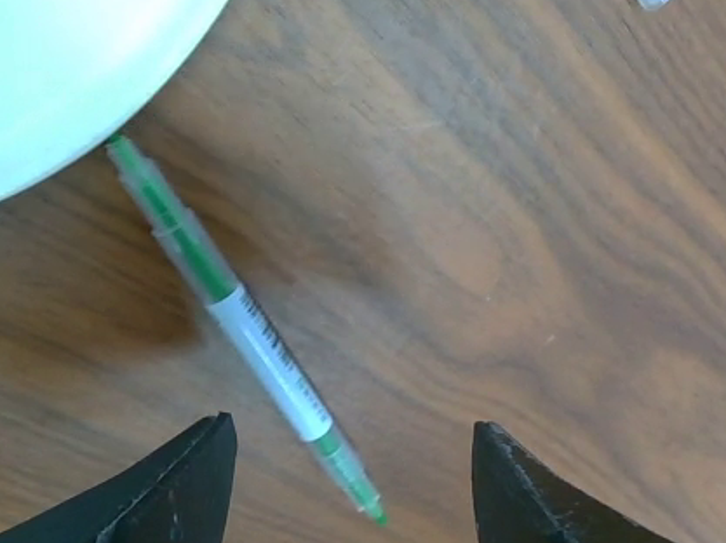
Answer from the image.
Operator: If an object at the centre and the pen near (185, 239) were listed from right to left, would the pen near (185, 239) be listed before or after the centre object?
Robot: after
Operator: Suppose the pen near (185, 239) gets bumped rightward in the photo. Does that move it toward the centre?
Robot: yes
